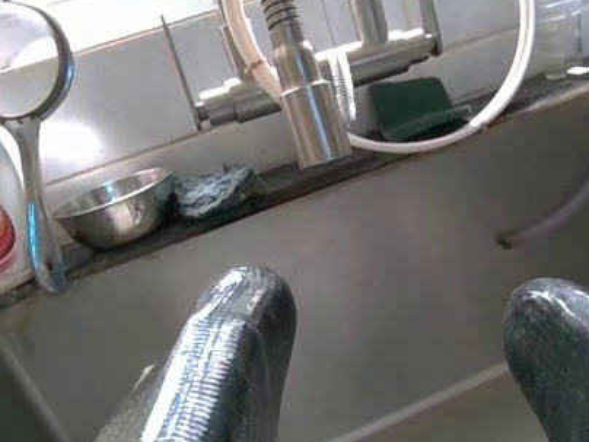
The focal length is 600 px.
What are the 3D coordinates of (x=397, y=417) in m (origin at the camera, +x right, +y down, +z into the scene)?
(0.092, 0.176, 0.500)

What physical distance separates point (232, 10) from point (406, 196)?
18.0 cm

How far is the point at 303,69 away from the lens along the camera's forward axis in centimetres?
23.7

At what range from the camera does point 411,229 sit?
0.456m

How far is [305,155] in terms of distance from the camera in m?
0.240

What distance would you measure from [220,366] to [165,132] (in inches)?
16.10

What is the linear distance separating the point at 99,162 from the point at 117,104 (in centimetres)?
4.5

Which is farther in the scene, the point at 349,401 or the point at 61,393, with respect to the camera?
the point at 349,401

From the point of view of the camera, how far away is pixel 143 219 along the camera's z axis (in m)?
0.415

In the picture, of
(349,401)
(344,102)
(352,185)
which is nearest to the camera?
(344,102)

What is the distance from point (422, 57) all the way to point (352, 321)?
0.214 m

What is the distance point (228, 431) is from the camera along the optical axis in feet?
0.197

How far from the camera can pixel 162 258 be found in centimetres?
41.8

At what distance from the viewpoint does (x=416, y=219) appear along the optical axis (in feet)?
1.494

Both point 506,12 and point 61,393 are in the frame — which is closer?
point 61,393

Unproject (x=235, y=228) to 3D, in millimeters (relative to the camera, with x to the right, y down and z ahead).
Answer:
(-40, 6, 424)

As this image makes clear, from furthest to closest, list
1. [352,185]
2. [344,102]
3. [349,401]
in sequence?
[349,401] > [352,185] > [344,102]

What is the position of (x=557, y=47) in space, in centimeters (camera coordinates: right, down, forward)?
(22.6, -14.9, 48.3)

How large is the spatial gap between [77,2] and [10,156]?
0.558ft

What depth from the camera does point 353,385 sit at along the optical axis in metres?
0.481

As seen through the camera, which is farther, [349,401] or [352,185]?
[349,401]

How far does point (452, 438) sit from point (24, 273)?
34.7 cm

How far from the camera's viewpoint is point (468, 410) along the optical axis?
1.595 feet
